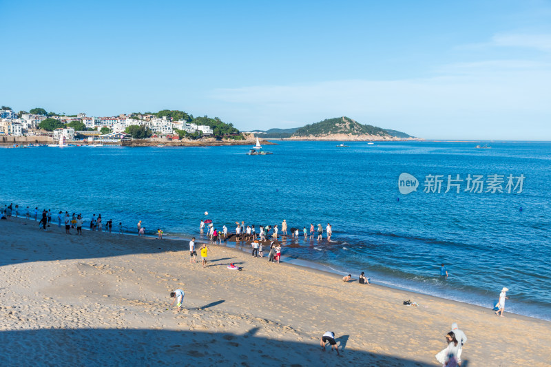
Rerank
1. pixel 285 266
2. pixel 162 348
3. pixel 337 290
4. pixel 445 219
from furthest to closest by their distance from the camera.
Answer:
pixel 445 219, pixel 285 266, pixel 337 290, pixel 162 348

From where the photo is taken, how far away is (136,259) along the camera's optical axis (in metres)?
22.0

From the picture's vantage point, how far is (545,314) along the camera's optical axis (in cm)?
1745

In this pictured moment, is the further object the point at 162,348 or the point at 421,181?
the point at 421,181

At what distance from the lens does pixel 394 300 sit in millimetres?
18078

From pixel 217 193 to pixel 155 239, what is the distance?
2561cm

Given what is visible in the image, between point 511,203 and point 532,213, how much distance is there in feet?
22.4

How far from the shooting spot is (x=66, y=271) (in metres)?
17.9

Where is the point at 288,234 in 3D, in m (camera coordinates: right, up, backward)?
(1.12, -4.47, -32.66)

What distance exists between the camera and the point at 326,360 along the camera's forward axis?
36.9 ft

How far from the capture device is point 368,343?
13.0 meters

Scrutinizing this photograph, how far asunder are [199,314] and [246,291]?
14.3 ft

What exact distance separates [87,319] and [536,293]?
2161cm

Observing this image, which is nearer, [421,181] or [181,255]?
[181,255]

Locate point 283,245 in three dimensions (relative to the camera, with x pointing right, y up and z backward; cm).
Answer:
(62, -487, -2920)

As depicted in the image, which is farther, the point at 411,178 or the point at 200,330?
the point at 411,178

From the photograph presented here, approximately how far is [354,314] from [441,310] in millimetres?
4520

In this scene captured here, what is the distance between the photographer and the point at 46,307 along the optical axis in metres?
13.1

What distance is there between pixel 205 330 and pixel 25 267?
11.4 meters

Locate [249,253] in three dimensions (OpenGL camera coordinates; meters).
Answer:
(-1.84, -5.00, -26.47)

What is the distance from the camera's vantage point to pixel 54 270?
1788 centimetres

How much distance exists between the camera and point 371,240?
30391 millimetres

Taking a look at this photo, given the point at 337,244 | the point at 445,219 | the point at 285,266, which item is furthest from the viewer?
the point at 445,219
